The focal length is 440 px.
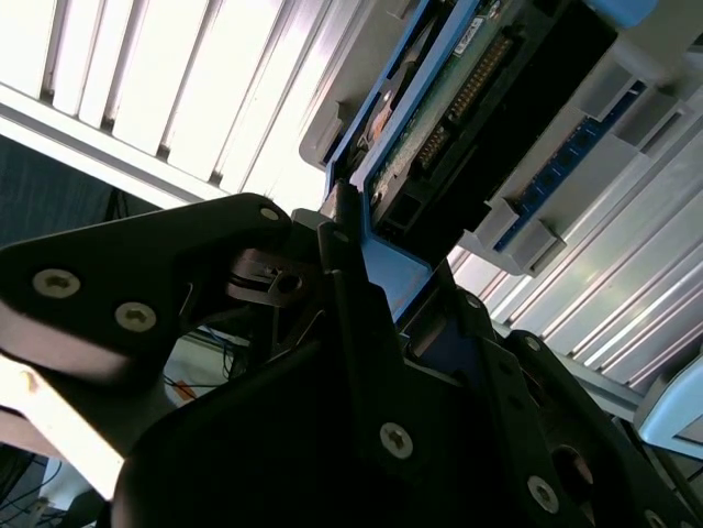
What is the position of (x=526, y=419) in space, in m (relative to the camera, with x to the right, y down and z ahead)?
(0.033, 0.030, 0.082)

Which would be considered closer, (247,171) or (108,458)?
(108,458)

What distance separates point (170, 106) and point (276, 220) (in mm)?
232

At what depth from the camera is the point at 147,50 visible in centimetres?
27.3

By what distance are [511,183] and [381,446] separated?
28.4 centimetres

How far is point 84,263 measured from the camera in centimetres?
7.2

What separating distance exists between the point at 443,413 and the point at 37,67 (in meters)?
0.33

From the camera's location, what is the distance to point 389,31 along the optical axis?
10.26 inches

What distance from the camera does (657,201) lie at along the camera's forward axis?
0.33m

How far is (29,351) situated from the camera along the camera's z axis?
63mm

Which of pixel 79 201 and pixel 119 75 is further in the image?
pixel 79 201

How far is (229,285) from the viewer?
0.10m

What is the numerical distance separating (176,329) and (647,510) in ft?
0.30

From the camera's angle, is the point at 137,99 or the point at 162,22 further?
the point at 137,99

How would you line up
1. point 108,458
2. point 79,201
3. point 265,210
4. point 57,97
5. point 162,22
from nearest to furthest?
point 108,458 → point 265,210 → point 162,22 → point 57,97 → point 79,201

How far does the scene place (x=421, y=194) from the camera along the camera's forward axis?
4.86 inches

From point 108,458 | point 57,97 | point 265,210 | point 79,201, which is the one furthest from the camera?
point 79,201

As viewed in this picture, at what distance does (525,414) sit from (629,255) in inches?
13.24

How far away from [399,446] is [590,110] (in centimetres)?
28.3

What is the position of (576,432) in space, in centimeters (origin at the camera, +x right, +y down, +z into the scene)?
(5.1, 3.9, 9.7)

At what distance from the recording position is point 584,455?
0.09 meters

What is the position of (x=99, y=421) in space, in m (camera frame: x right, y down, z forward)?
(-0.036, 0.023, 0.062)

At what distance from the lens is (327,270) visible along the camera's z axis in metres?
0.10
